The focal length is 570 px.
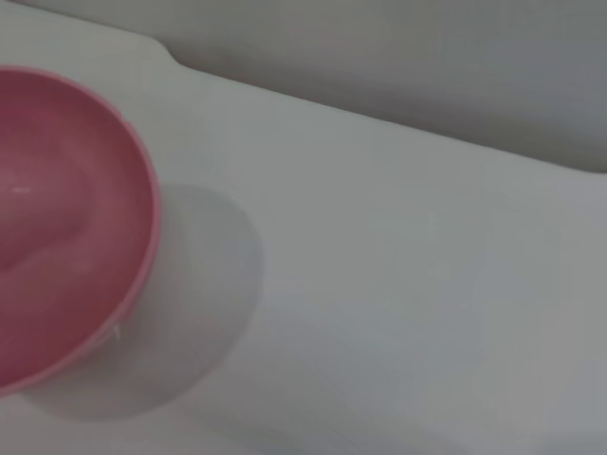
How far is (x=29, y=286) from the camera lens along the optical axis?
0.341m

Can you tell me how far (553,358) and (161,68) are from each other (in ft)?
1.188

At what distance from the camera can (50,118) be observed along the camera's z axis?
325 mm

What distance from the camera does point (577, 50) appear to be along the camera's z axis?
1.104 ft

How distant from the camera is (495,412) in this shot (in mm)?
283

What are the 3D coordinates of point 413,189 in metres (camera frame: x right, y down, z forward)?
(0.068, -0.026, 0.375)

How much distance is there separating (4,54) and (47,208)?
230 mm

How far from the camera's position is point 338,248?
0.350m

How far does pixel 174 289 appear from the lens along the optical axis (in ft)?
1.114

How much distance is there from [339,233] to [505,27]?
6.22 inches

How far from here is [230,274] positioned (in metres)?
0.344

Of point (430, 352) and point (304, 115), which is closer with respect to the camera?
point (430, 352)

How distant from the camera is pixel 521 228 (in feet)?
1.148

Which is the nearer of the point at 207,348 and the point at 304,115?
the point at 207,348

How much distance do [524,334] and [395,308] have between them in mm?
69

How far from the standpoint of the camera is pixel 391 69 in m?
0.406

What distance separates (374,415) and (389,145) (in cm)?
19.1

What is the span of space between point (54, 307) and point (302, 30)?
250 mm

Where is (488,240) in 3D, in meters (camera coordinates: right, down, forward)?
(0.107, 0.007, 0.346)

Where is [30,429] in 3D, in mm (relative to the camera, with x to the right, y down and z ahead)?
(-141, 102, 293)

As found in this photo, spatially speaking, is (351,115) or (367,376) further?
(351,115)
